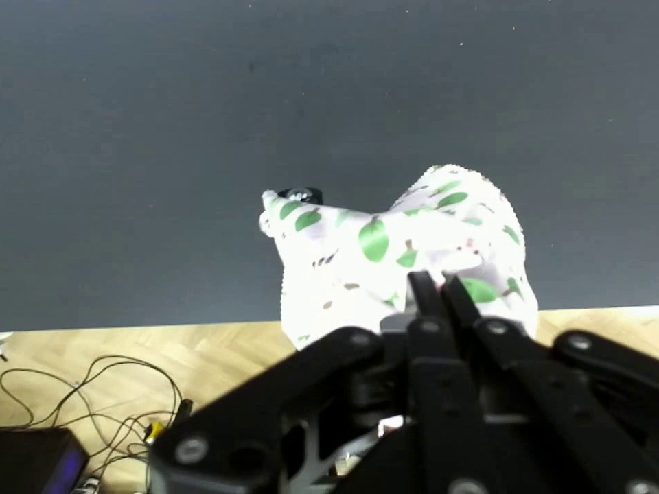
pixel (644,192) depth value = 52.7 cm
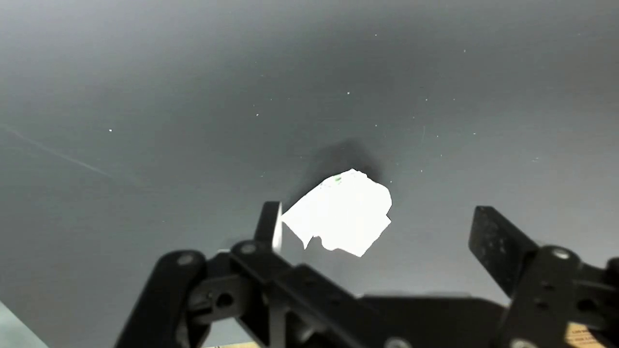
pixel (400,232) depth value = 57.8 cm
